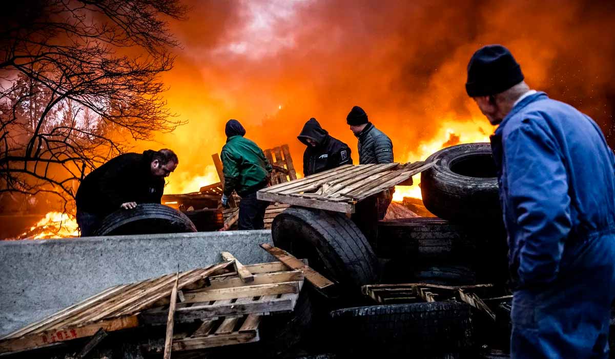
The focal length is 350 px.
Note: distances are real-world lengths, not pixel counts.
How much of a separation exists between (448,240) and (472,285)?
0.74 meters

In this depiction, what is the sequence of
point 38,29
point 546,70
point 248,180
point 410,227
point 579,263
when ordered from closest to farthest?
point 579,263, point 410,227, point 248,180, point 38,29, point 546,70

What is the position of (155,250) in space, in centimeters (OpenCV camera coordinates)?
(-191, 88, 445)

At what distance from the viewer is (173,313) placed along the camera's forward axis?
258 centimetres

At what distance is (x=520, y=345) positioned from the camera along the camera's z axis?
167 centimetres

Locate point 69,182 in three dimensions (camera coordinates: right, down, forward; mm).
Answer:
(-12285, 146, 18312)

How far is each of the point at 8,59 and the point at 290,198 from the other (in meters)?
7.11

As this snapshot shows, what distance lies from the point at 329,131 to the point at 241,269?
558 inches

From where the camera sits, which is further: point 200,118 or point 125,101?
point 200,118

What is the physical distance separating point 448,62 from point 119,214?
16.1 m

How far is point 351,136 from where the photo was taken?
678 inches

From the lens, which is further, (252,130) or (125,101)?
(252,130)

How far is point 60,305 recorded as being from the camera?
4.24 meters

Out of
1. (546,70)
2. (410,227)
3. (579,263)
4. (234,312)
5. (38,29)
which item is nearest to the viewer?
(579,263)

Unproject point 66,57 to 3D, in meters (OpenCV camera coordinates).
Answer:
(-5.36, -2.71, 7.87)

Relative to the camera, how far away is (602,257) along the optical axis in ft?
5.08

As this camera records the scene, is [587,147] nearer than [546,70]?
Yes

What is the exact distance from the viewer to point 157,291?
3.37m

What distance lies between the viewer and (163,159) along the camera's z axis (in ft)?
15.8

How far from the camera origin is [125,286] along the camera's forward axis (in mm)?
4062

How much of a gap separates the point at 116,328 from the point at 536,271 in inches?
114

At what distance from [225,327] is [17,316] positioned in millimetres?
3122

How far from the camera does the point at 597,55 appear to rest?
12.5 m
